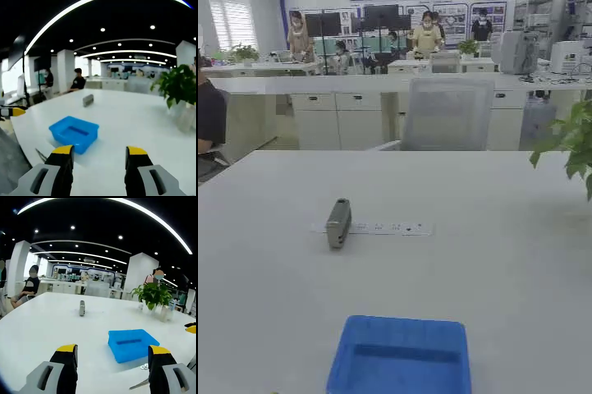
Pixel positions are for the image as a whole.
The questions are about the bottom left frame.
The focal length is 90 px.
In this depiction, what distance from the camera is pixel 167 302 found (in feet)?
1.887

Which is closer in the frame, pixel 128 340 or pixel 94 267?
pixel 128 340

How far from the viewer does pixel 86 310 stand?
2.025 feet

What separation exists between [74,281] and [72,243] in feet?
7.912

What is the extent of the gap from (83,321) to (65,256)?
6052 mm

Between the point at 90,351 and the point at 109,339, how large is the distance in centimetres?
7.8

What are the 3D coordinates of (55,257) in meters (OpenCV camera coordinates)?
(-3.185, -2.793, 5.326)

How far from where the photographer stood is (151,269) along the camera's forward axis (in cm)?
280.1

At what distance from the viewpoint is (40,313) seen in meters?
0.444

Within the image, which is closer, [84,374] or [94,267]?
[84,374]

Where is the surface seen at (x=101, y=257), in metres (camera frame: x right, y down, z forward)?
(0.156, -2.314, 4.799)

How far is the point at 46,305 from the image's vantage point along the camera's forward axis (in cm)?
58.3

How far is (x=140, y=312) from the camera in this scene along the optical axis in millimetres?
754

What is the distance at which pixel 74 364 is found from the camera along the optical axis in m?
0.064

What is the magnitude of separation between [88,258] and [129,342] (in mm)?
5542

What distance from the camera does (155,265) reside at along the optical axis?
9.134 feet

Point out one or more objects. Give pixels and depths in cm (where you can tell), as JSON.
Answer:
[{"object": "metal tweezers", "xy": [139, 385]}, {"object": "container", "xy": [132, 344], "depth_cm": 28.9}]

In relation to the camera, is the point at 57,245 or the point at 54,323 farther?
the point at 57,245
